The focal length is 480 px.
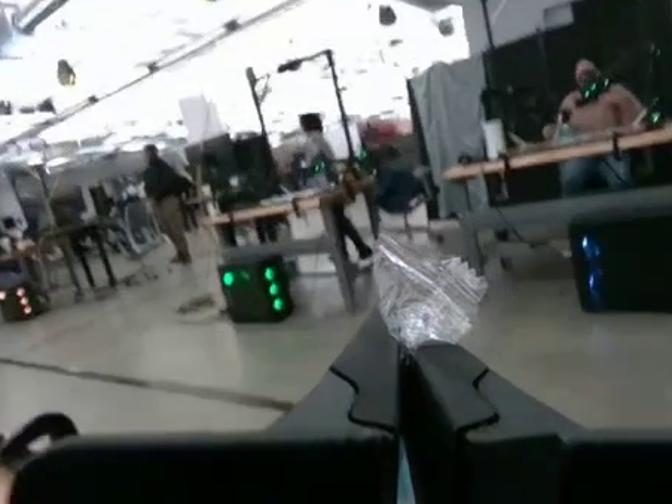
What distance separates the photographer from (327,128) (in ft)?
12.60

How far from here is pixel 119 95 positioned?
5201 millimetres

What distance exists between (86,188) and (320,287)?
3252 mm

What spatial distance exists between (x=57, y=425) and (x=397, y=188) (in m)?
4.05

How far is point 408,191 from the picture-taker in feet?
14.90

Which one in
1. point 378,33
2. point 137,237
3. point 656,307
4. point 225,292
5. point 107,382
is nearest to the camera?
point 656,307

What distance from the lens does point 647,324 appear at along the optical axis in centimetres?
213.1

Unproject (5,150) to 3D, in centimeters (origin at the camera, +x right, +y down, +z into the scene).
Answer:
(-359.1, -110.1, 531.3)

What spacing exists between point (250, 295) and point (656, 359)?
8.699ft

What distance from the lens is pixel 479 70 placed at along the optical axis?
4.63m

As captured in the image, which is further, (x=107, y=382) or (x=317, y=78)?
(x=317, y=78)

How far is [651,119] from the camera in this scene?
97.94 inches

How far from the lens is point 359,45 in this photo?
497.4 cm

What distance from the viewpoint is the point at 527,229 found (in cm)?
293.2

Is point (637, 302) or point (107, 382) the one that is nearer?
point (637, 302)

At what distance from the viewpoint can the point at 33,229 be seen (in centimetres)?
554.0

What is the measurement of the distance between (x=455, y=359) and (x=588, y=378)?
6.913ft

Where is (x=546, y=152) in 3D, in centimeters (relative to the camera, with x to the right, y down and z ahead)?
(111.2, -52.6, 248.6)

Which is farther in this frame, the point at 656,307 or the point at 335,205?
the point at 335,205

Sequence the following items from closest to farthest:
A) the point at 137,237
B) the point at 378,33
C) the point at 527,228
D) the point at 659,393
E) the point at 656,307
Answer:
1. the point at 659,393
2. the point at 656,307
3. the point at 527,228
4. the point at 378,33
5. the point at 137,237

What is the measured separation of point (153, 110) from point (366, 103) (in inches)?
91.03

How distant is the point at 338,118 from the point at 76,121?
323.4 cm

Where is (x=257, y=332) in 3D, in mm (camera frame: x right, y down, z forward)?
(-555, 574, 3482)
